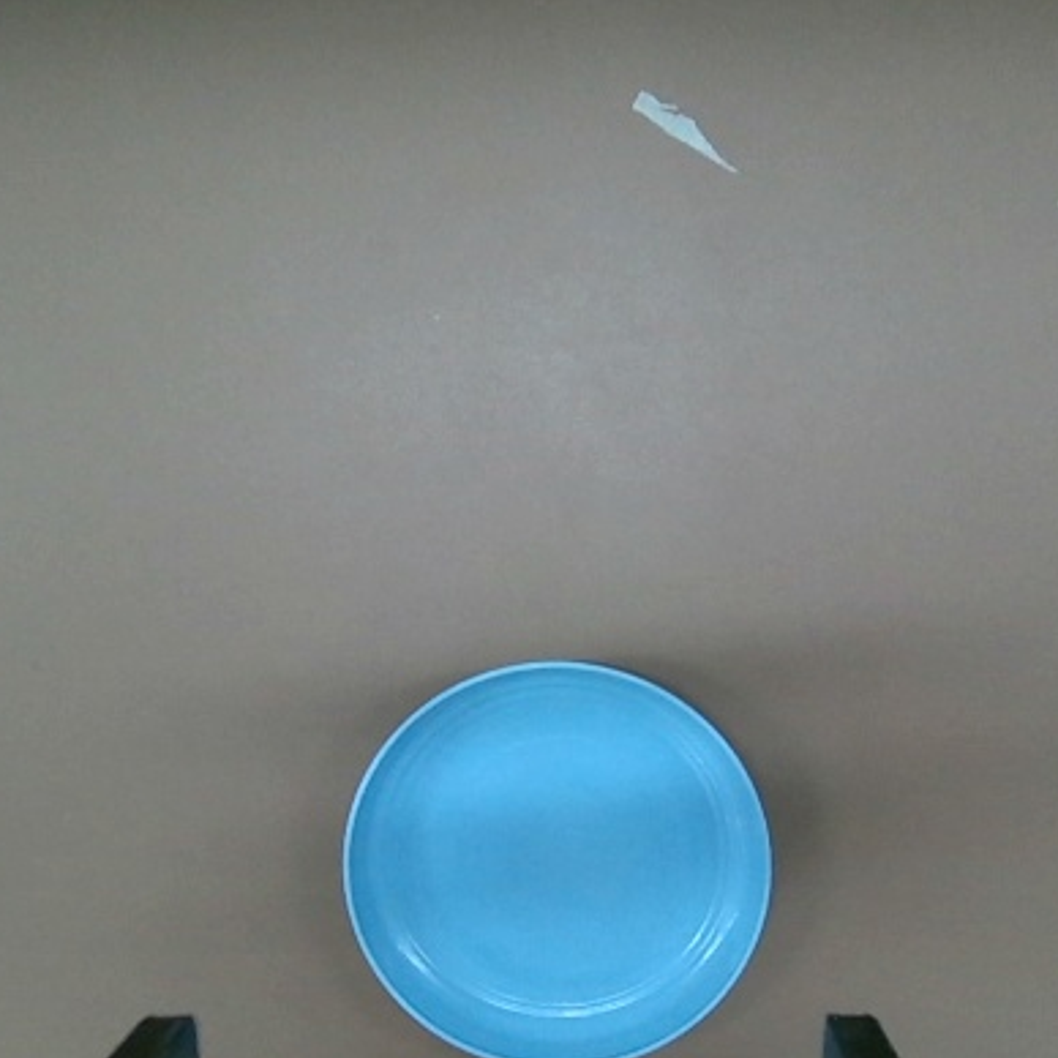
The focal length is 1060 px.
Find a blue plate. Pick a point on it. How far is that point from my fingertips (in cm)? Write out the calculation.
Where the fingertips would meet: at (514, 1038), depth ~ 16.4 cm
Blue plate: at (557, 860), depth ~ 50.6 cm
Ahead = object depth - fingertip depth = 50.6 - 16.4 = 34.2 cm
Right of the fingertips ~ -0.1 cm
Down from the fingertips ~ 4.3 cm
Total distance = sqrt(ahead**2 + right**2 + down**2) = sqrt(34.2**2 + (-0.1)**2 + 4.3**2) = 34.5 cm
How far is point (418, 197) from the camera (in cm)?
47.0
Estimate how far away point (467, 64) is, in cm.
46.2
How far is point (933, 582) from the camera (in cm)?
49.1
